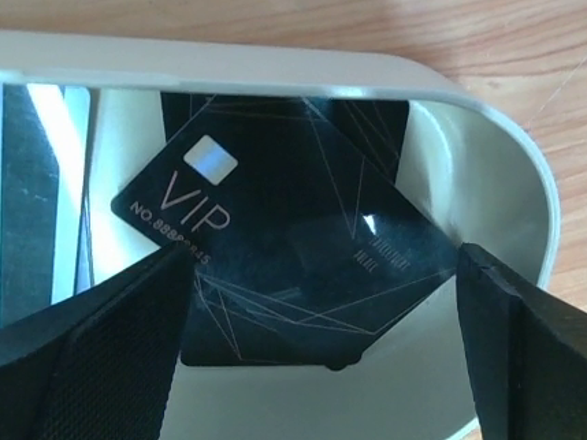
- To reach the cream oval tray seen at (519, 179), which way would the black VIP credit card seen at (283, 248) need to slide across the image, right or left?
= right
- Quick one: in the image, is the cream oval tray seen at (519, 179) down or up from the black VIP credit card seen at (283, 248)?
= up
